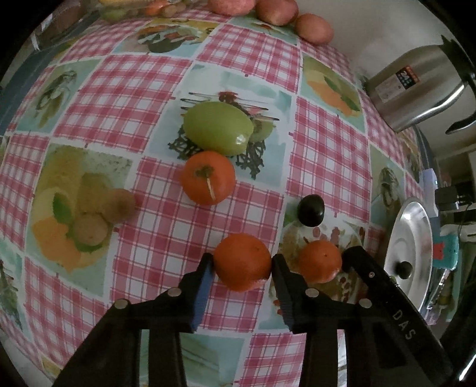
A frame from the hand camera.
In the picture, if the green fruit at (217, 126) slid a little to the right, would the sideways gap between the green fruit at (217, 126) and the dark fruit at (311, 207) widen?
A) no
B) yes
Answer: A)
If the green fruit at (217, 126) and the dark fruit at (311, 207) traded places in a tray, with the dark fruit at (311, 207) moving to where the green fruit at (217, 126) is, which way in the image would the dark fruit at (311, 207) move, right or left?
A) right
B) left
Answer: B)
